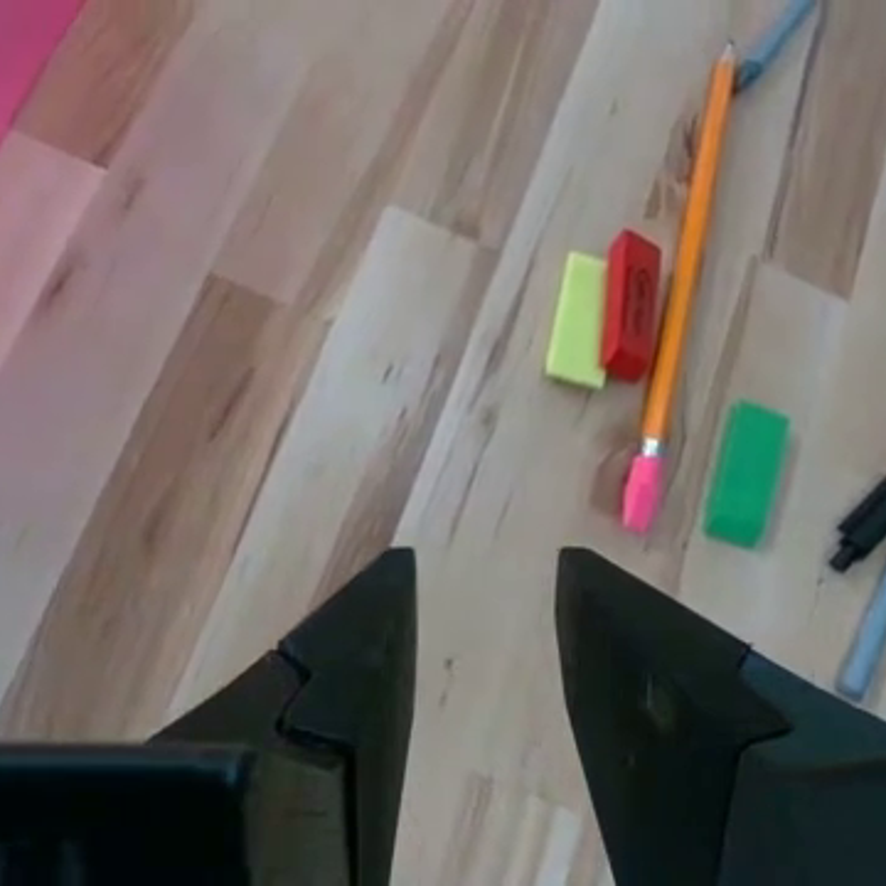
**Work out how far the yellow eraser seen at x=574, y=323 is from the camera's viewpoint. (Unit: inches) Reply in plain English.**
From the lens, the yellow eraser seen at x=574, y=323 is about 11.0 in away.

**If I'm looking through this camera, how far away is the green eraser seen at x=746, y=468, in inches? Reply in plain English.**
The camera sees the green eraser seen at x=746, y=468 at a depth of 11.0 in.

**Estimate depth: the orange pencil. (Unit: inches) Reply in plain English.**
From where the picture was taken, the orange pencil is about 11.5 in away.

**How long is the green eraser seen at x=746, y=468, as best you can tell, in inches? Reply in plain English.**
The length of the green eraser seen at x=746, y=468 is about 2.0 in.

**What's the grasp width for the green eraser seen at x=746, y=468, in inches? Reply in plain English.**
The width across the green eraser seen at x=746, y=468 works out to 0.9 in.

**Could you work out the distance between the red eraser seen at x=631, y=303 and the orange pencil seen at x=690, y=247, in inches? Reply in plain English.**
A string stretched from the red eraser seen at x=631, y=303 to the orange pencil would measure 1.6 in.

